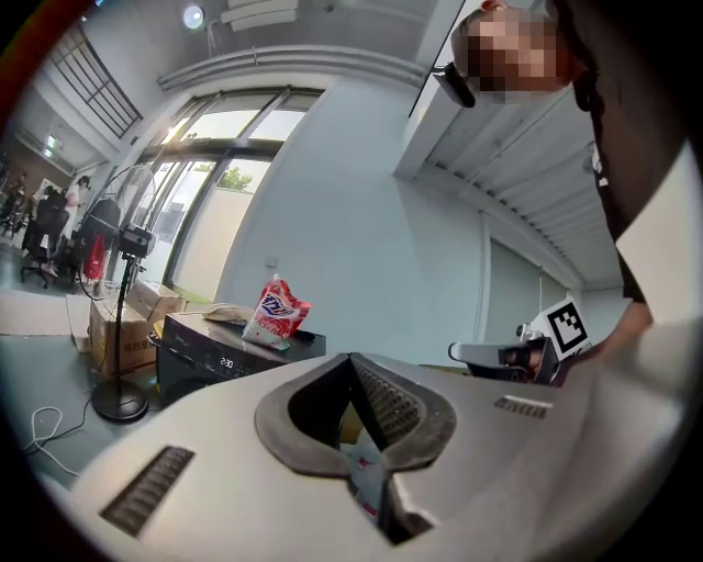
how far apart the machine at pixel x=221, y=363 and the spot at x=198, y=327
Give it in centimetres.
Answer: About 15.9 centimetres, straight-line.
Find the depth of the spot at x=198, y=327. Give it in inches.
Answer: It's roughly 16.8 inches from the lens.
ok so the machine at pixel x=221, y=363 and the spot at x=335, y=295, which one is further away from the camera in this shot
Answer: That would be the spot at x=335, y=295.
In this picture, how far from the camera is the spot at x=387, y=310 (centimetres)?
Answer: Around 126.0 centimetres.
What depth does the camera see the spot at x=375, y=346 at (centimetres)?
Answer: It's roughly 121.0 centimetres from the lens.
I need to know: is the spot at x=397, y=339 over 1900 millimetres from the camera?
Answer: No.
